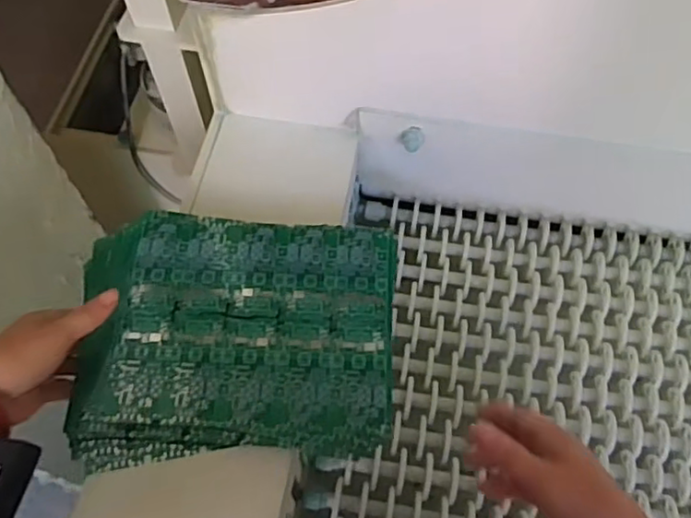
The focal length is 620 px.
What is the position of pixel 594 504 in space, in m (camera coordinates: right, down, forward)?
(0.157, 0.155, 0.393)

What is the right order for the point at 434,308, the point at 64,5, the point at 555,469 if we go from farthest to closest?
the point at 64,5 → the point at 434,308 → the point at 555,469

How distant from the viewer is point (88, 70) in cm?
107.6

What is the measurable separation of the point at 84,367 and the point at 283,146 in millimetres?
280

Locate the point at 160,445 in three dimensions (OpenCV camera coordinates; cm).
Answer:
(-14.2, 14.3, 47.8)

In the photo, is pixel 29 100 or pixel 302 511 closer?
pixel 302 511

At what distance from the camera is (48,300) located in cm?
80.6

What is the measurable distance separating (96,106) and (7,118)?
560mm

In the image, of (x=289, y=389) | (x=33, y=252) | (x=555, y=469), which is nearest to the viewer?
(x=555, y=469)

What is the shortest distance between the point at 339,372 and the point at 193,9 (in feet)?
1.07

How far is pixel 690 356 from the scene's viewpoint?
0.63m

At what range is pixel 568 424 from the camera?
0.61 m

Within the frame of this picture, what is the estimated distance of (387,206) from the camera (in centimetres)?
70.9

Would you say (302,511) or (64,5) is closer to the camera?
(302,511)

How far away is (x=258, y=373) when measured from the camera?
1.561 ft

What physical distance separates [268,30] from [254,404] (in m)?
0.32

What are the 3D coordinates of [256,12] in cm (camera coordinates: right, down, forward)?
(-7.4, -20.7, 52.4)

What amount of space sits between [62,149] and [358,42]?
27.92 inches

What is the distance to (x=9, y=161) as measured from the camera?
0.69m

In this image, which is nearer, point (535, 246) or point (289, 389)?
point (289, 389)

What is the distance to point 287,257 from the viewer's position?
523 mm

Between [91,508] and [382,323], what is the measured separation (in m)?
0.26

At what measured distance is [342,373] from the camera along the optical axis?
47.7cm
